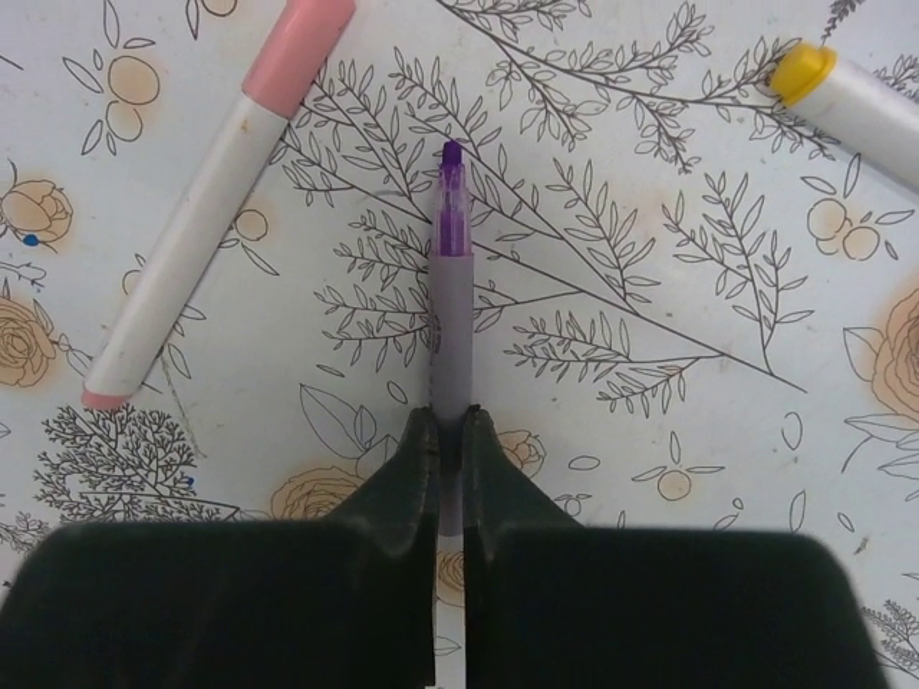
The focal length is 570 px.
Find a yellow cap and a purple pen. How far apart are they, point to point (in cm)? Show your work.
Yellow cap: pixel (809, 63), depth: about 11.6 cm
Purple pen: pixel (451, 251), depth: about 13.2 cm
Gap across the image: about 8.3 cm
Depth gap = 13.2 - 11.6 = 1.6 cm
Straight-line distance = sqrt(gap across the image^2 + depth gap^2) = sqrt(8.3^2 + 1.6^2) = 8.5 cm
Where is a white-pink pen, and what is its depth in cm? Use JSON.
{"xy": [308, 29], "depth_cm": 12.3}
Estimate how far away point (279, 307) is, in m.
0.148
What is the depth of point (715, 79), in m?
0.126
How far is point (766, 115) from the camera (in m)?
0.127
